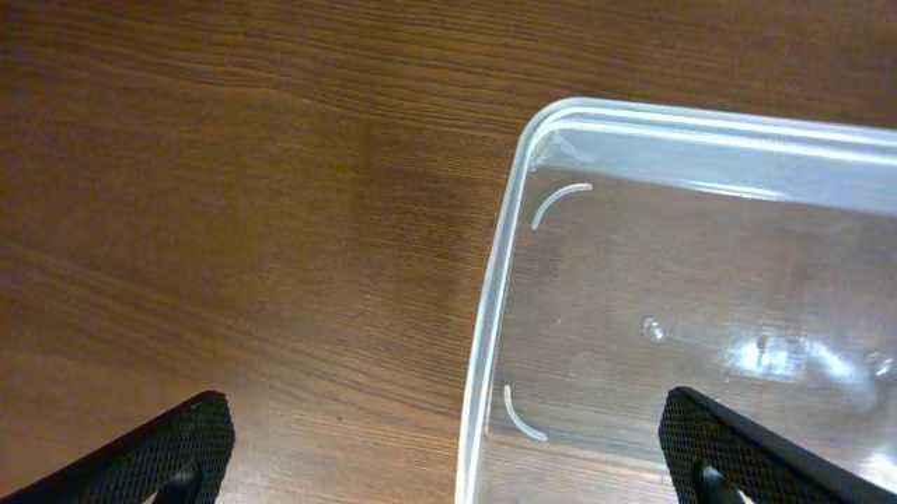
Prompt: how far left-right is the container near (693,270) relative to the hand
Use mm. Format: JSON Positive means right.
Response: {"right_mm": 133}

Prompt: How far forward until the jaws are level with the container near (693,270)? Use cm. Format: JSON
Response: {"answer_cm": 14.8}

